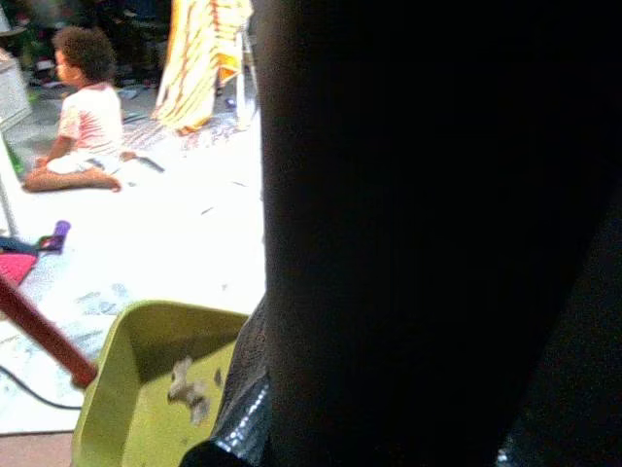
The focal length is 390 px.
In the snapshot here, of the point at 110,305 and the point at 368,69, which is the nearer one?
the point at 368,69

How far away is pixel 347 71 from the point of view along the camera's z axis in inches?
1.75

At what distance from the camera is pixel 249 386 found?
64 millimetres

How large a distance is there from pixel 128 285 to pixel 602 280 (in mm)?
1254

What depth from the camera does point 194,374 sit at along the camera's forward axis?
609 mm

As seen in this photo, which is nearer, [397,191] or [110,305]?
[397,191]

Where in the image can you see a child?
(83, 117)

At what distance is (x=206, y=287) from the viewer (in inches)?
46.48

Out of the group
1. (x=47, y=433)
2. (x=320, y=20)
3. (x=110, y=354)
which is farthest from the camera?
(x=47, y=433)

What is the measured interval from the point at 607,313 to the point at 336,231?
4.0 cm

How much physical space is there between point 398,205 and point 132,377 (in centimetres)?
64.7

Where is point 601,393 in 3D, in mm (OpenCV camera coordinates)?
(44, 25, 60)

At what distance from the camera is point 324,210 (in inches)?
1.98

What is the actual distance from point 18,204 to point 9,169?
0.11 m

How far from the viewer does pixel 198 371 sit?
0.61 metres

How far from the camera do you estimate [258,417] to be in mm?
60

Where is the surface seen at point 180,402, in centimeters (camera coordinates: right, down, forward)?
(-19.9, 26.2, 59.0)

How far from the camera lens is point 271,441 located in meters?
0.06
